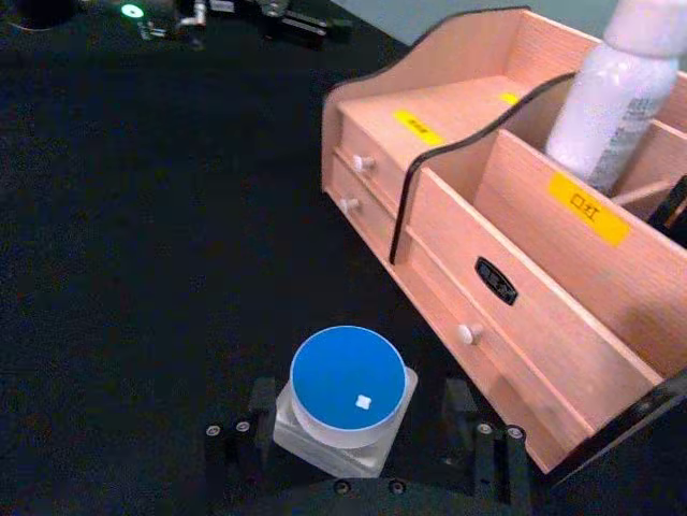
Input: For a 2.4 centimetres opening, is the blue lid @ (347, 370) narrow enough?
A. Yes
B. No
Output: B
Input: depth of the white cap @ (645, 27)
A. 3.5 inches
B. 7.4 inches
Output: B
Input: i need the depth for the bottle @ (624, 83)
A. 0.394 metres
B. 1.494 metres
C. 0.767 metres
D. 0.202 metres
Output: D
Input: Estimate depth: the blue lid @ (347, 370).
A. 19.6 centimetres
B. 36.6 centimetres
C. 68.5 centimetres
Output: A
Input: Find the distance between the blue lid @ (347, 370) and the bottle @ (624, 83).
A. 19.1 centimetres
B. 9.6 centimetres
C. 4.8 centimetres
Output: A
